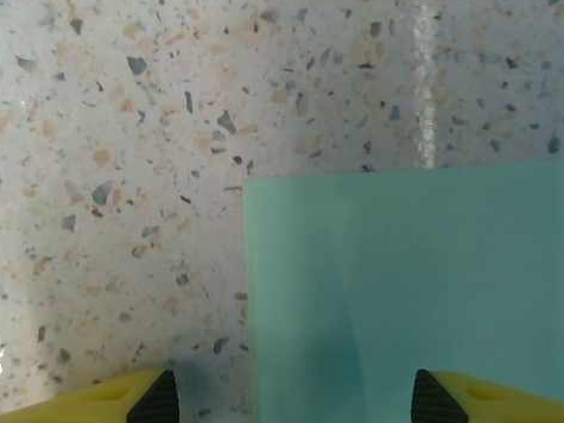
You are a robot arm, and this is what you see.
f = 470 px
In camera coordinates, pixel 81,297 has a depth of 8.7 centimetres.
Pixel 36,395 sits 9.0 centimetres from the camera.
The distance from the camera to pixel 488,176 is 10.3 centimetres.
